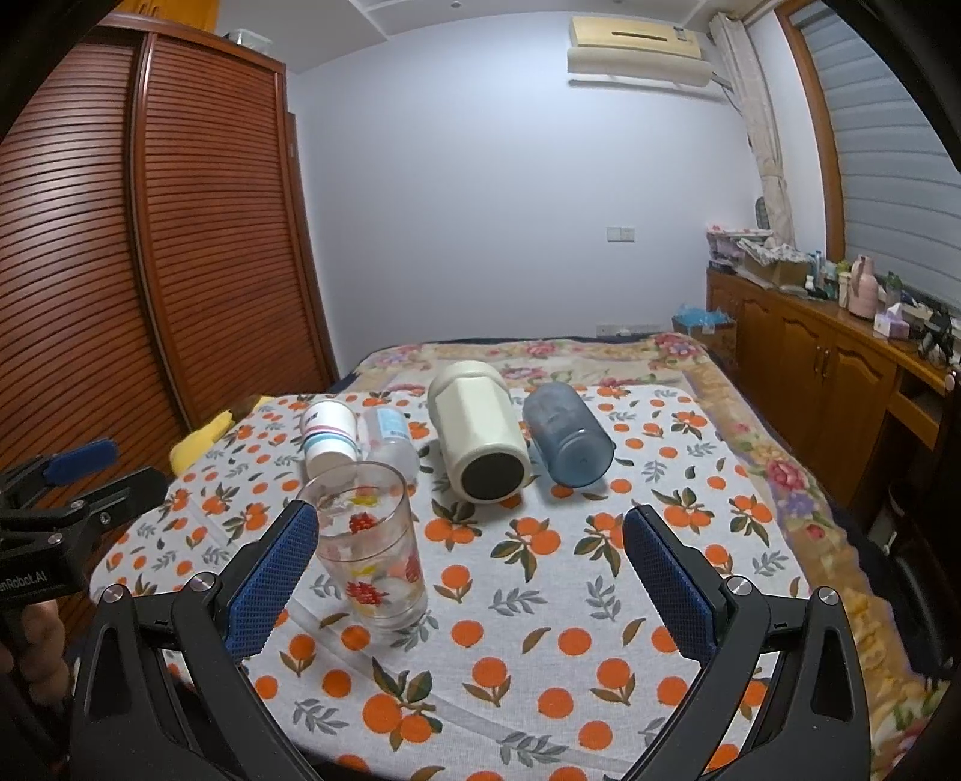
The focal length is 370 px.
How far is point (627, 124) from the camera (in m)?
1.61
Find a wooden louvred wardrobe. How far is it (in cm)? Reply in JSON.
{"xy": [218, 318], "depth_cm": 87.8}
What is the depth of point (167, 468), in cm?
70.7
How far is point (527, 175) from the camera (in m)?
1.87
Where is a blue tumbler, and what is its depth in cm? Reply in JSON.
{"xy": [575, 449], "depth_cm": 30.6}
